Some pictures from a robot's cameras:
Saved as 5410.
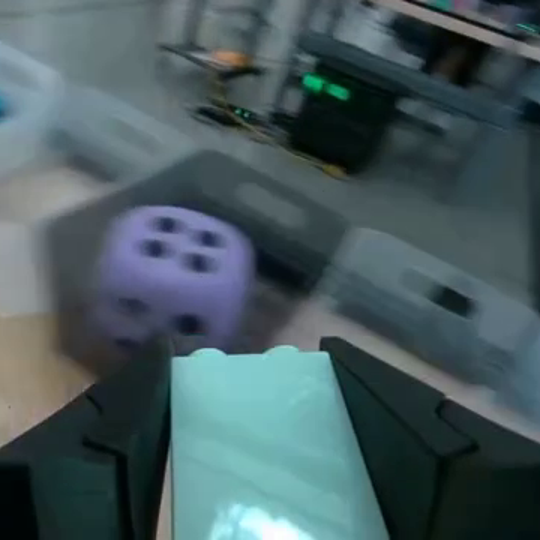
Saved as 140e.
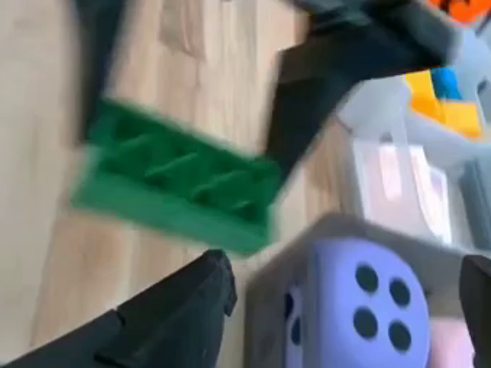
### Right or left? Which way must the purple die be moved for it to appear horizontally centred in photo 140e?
left

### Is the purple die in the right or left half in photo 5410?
left

